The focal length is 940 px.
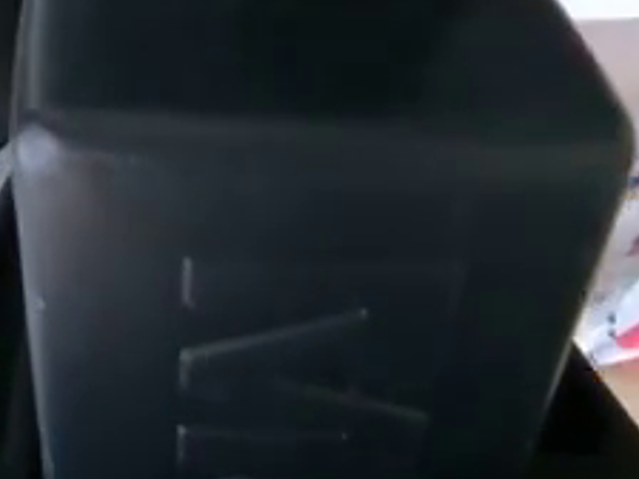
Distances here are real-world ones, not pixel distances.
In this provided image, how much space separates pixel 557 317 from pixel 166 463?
0.029 meters

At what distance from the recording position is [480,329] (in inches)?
2.49

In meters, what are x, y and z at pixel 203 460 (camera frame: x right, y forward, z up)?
(-0.009, 0.067, -0.016)

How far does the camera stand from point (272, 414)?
0.215 feet

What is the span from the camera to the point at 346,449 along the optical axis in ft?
0.224

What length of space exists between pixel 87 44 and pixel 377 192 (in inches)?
0.79

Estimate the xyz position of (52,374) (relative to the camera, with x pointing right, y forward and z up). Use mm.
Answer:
(-18, 62, -9)

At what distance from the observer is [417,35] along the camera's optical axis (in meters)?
0.062

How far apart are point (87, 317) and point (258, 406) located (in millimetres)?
14

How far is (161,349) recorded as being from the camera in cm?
6.1

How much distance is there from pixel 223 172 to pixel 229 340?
0.013 metres

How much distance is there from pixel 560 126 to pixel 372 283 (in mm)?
14

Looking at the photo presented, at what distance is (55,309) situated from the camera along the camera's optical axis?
5.8 centimetres

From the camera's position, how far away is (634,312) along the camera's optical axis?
0.410 metres

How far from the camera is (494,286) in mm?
61

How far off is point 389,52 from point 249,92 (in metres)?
0.010

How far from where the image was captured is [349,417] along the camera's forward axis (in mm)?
66

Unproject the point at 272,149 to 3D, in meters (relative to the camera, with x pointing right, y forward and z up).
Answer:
(-0.003, 0.054, 0.005)
